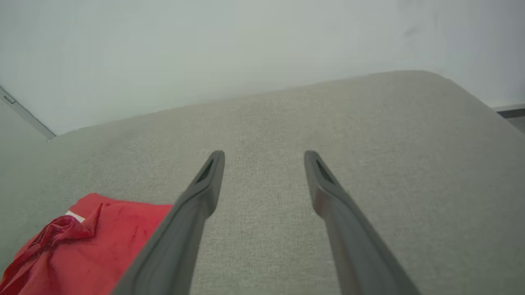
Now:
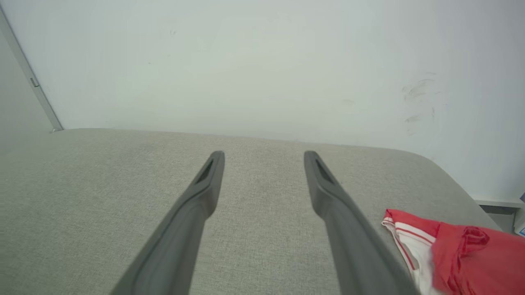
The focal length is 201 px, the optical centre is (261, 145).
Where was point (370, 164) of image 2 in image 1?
[366, 94]
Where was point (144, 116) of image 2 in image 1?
[125, 103]
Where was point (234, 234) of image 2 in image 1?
[223, 203]
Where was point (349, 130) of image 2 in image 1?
[342, 62]
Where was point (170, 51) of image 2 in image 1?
[122, 24]
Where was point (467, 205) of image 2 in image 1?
[482, 115]
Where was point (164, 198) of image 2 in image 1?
[149, 182]
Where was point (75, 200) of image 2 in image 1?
[67, 204]
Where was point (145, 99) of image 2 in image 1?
[119, 85]
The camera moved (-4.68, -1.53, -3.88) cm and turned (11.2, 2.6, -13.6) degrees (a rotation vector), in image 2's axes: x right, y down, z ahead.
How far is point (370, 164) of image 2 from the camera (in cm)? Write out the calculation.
In image 1: (366, 94)
Lens distortion: small
Without the rotation = (366, 94) rotated by (-11.2, -2.6, 13.6) degrees = (357, 158)
Shift in x = 357 - 370 = -13 px
Pixels from centre = 357 - 261 = 96 px
Depth = (focal length * move right - pixels from centre * move ahead) / shift = (201 * (-4.68) - 96 * (-3.88)) / (-13) = (-940.68 - (-372.48)) / (-13) = -568.2 / (-13) = 43.7 cm
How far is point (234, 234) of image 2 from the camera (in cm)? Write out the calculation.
In image 1: (223, 203)
Lens distortion: small
Without the rotation = (223, 203) rotated by (-11.2, -2.6, 13.6) degrees = (192, 236)
Shift in x = 192 - 234 = -42 px
Pixels from centre = 192 - 261 = -69 px
Depth = (focal length * move right - pixels from centre * move ahead) / shift = (201 * (-4.68) - (-69) * (-3.88)) / (-42) = (-940.68 - 267.72) / (-42) = -1208.4 / (-42) = 28.8 cm
